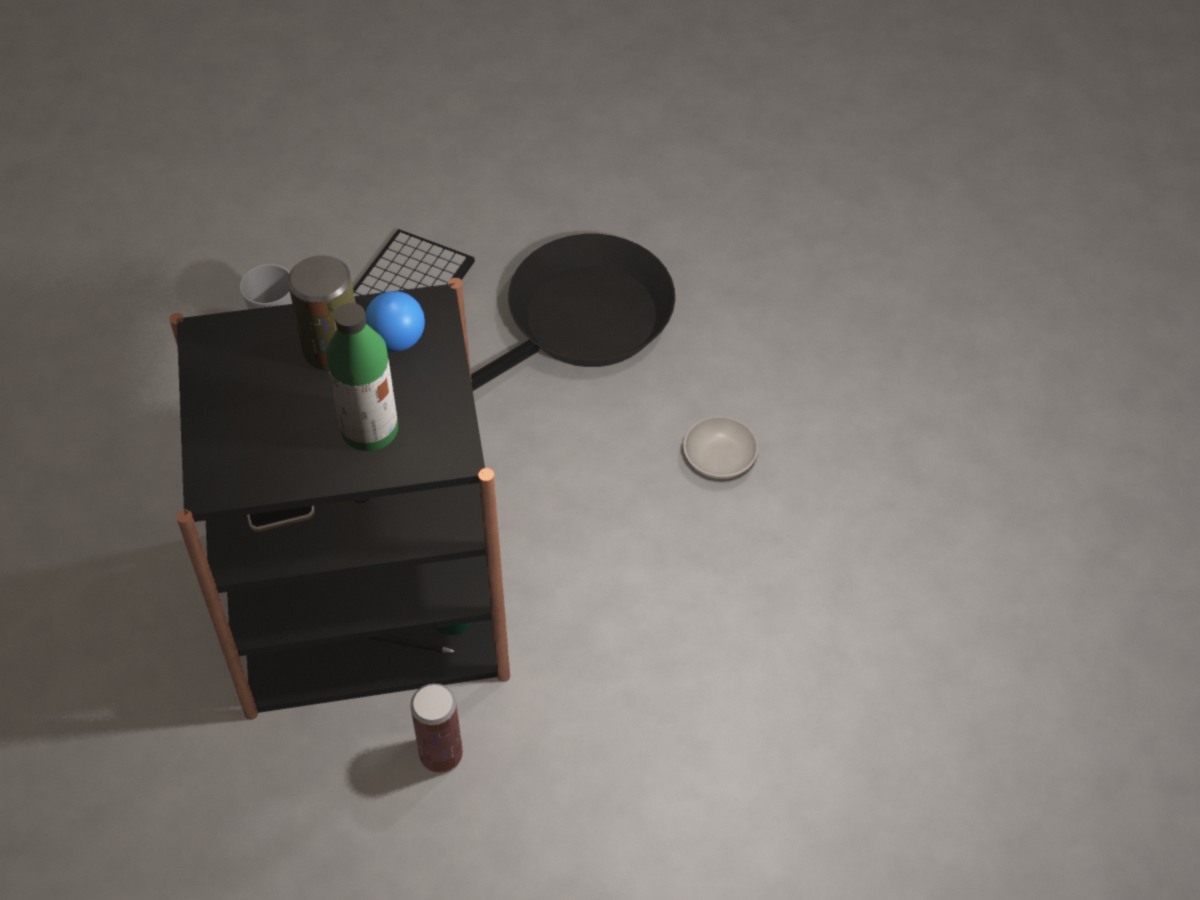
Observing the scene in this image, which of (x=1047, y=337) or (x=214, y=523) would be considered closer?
(x=214, y=523)

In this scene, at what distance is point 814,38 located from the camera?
114.35 inches

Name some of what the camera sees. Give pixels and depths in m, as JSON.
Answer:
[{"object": "can", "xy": [318, 302], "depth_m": 1.834}]

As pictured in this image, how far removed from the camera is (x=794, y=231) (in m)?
2.650

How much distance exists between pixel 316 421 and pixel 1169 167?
1513mm

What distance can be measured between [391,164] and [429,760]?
40.84 inches

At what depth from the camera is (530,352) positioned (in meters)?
2.459

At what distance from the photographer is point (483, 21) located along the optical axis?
2928 mm

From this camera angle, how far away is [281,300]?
2418mm

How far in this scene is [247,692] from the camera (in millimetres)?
2117

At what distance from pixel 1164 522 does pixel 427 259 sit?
1.103 metres

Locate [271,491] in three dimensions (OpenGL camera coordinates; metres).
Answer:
(-0.343, -0.043, -1.835)

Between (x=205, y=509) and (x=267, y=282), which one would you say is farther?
(x=267, y=282)

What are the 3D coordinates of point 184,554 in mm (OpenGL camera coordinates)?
(-546, -137, -2309)

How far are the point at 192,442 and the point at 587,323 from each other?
0.804m

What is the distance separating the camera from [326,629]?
2.065 m

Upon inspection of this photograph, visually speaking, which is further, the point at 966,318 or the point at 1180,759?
the point at 966,318

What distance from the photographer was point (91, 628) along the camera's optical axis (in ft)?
7.360
